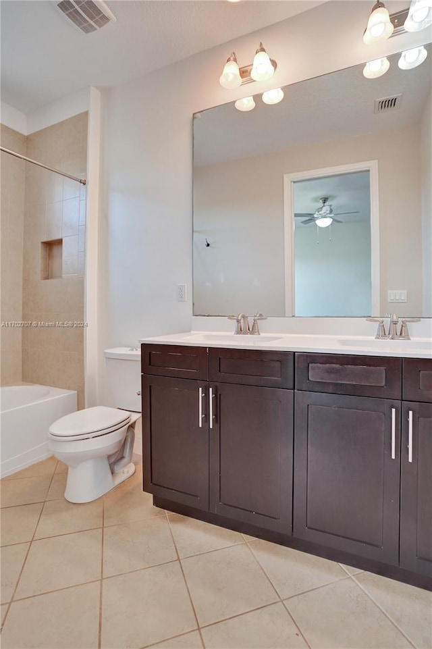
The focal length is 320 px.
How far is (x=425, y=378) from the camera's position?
42.8 inches

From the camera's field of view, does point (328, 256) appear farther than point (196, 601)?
Yes

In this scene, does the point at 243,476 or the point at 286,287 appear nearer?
the point at 243,476

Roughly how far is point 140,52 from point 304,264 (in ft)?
5.77

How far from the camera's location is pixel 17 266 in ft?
9.55

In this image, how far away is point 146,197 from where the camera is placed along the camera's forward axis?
89.7 inches

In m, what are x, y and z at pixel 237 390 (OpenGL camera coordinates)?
(0.10, -0.29, -1.39)

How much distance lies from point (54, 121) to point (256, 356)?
9.06 ft

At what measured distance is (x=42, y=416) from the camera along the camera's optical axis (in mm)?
2234

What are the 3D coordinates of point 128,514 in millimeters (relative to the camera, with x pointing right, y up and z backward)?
(-436, -950, -1599)

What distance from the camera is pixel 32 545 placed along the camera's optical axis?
4.54 ft

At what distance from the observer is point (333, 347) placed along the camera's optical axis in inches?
48.3

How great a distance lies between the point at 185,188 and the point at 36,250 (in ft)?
5.28

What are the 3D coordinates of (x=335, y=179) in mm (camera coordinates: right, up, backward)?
(633, 767, -1691)

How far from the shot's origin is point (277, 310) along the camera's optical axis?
1.84m

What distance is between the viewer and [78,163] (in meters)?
2.57

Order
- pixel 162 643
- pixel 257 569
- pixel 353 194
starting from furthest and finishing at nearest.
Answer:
pixel 353 194
pixel 257 569
pixel 162 643

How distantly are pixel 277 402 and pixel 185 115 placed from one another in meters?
1.92

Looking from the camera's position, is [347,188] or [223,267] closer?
[347,188]

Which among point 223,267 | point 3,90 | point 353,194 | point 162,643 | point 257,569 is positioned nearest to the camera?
point 162,643

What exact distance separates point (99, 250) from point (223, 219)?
111cm

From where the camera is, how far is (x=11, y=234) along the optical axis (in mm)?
2855

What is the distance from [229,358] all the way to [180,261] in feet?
3.21
